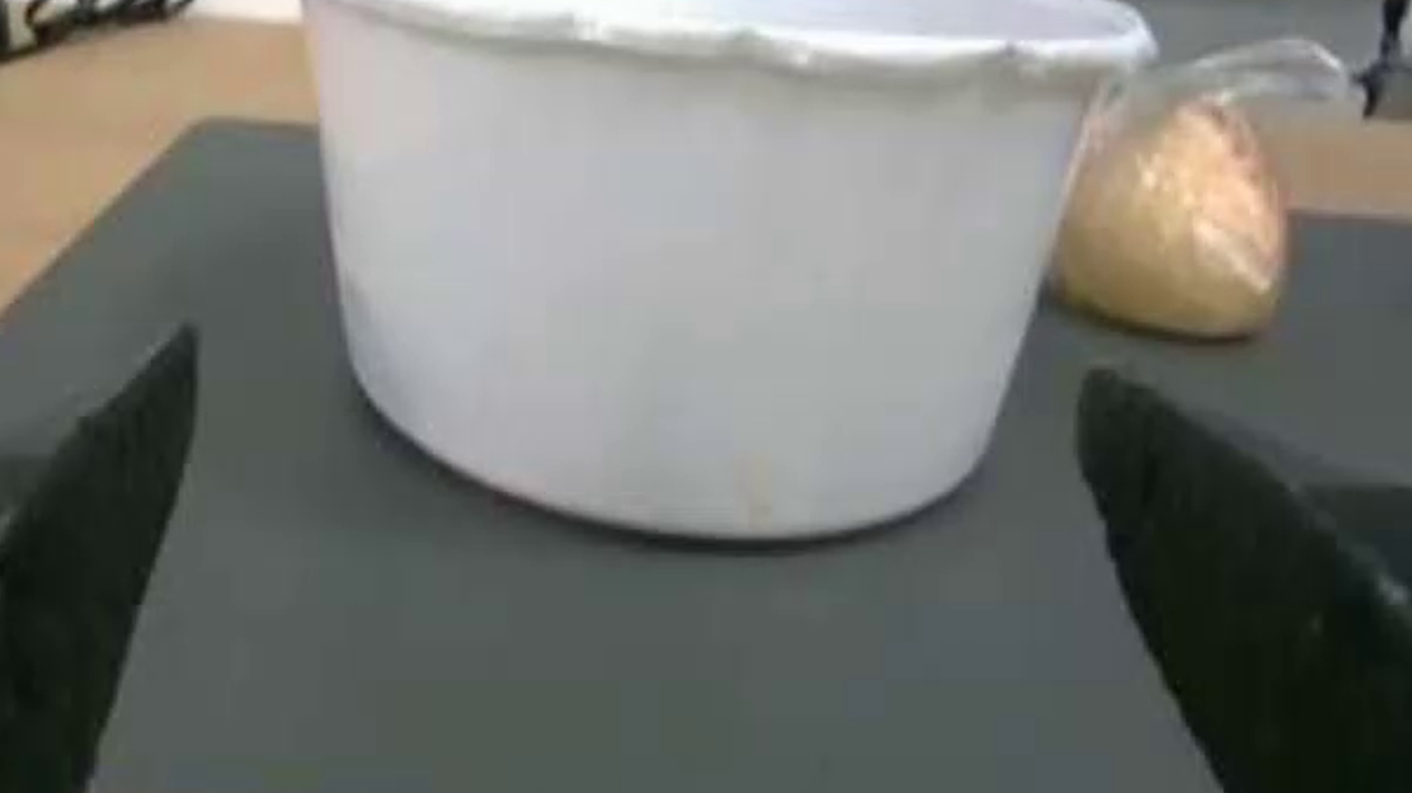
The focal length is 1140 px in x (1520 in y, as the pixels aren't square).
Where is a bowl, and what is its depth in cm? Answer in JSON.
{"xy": [711, 210], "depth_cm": 23.8}
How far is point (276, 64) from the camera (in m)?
0.688
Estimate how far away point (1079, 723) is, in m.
0.245
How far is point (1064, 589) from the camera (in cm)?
28.5
